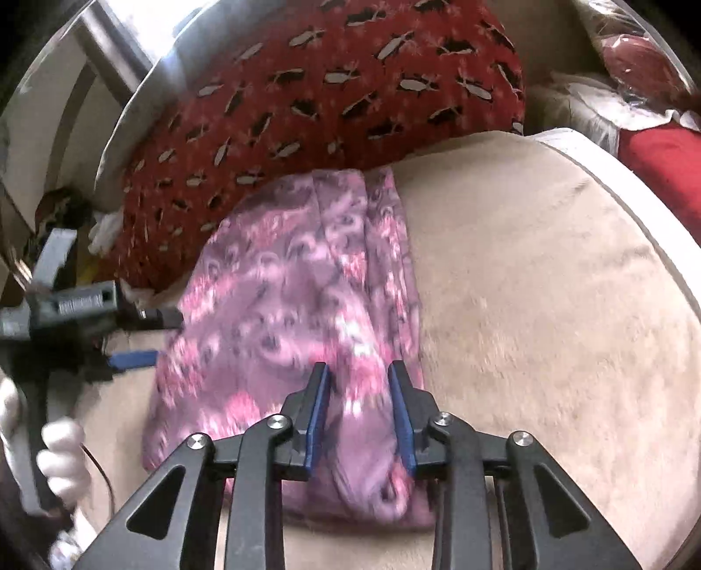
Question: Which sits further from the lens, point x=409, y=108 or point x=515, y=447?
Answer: Point x=409, y=108

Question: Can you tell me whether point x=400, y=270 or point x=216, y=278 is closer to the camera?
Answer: Point x=400, y=270

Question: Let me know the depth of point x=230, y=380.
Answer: 13.4 cm

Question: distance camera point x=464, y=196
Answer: 18.1 cm

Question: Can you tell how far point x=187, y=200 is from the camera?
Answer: 40.4 cm

